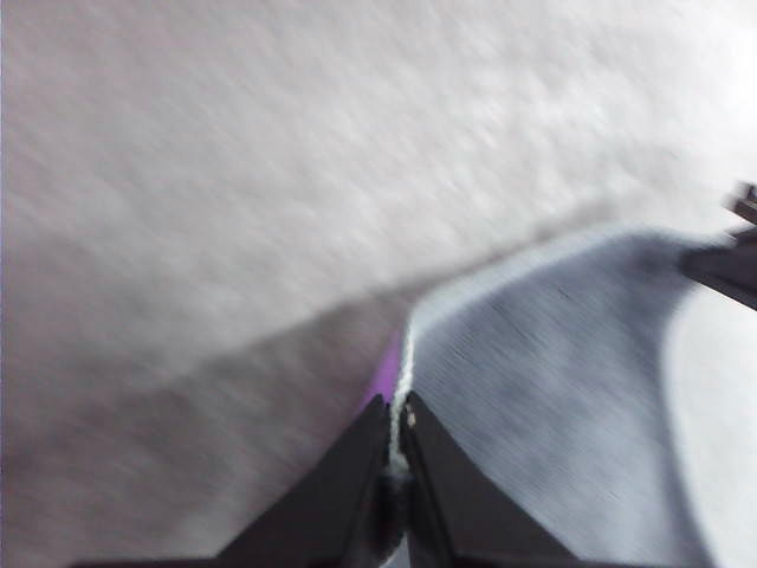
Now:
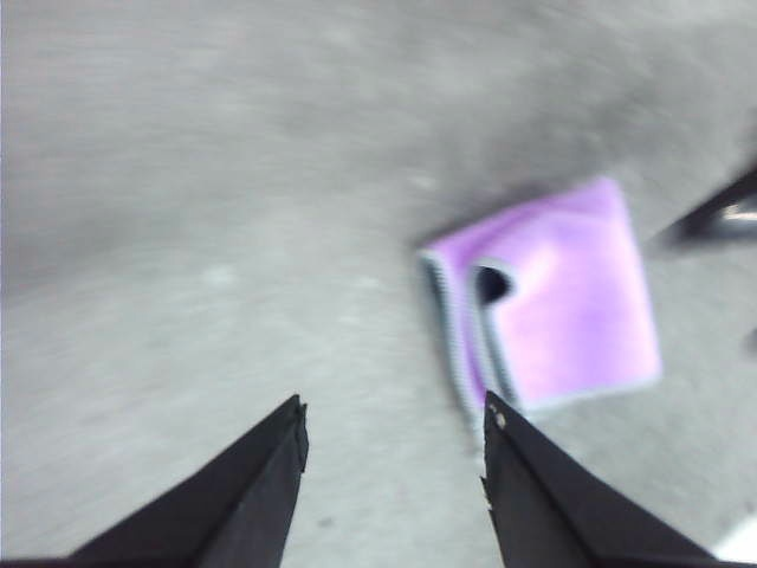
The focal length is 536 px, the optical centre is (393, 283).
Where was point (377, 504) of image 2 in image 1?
out of view
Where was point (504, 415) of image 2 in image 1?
on the gripper
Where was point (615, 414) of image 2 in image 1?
out of view
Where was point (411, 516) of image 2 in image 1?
out of view
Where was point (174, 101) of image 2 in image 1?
out of view
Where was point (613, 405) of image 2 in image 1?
out of view
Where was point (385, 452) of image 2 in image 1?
out of view
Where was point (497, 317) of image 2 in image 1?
out of view
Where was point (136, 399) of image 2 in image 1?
out of view
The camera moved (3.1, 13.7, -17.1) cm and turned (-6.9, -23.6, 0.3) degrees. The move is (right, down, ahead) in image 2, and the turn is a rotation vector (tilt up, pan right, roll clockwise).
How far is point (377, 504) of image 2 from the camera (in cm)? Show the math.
Same point in image 1: out of view, so can't triangulate
Depth ≈ 29.7 cm
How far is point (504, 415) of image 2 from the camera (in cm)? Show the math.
Same point in image 1: it moves with the camera, so can't triangulate
Depth ≈ 11.4 cm
